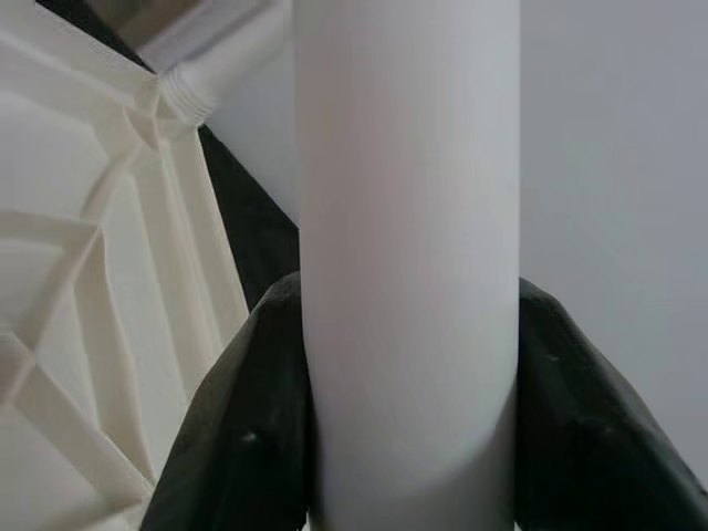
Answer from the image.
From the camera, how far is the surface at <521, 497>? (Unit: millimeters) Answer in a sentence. The z-distance from the camera to the surface at <521, 497> is 62 millimeters.
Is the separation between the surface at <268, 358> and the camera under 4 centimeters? no
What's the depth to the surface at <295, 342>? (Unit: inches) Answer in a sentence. The surface at <295, 342> has a depth from the camera of 3 inches.
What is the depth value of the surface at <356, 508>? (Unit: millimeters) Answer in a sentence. Relative to the camera, the surface at <356, 508> sits at a depth of 61 millimeters.
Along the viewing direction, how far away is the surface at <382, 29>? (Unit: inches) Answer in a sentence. The surface at <382, 29> lies at roughly 2 inches from the camera.
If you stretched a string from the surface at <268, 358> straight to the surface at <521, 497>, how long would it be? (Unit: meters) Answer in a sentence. The straight-line distance between the surface at <268, 358> and the surface at <521, 497> is 0.04 meters.
